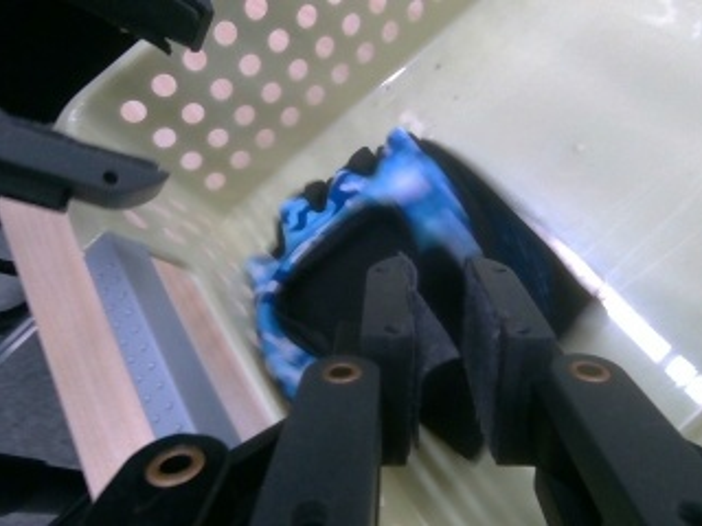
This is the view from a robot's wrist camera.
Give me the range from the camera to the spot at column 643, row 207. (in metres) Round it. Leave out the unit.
0.16
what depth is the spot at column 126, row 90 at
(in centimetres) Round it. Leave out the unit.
18
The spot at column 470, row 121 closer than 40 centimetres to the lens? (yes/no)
Yes.
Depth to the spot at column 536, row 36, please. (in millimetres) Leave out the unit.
209
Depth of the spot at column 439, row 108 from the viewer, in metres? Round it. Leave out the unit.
0.22
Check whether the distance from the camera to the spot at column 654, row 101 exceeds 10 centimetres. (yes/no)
Yes.
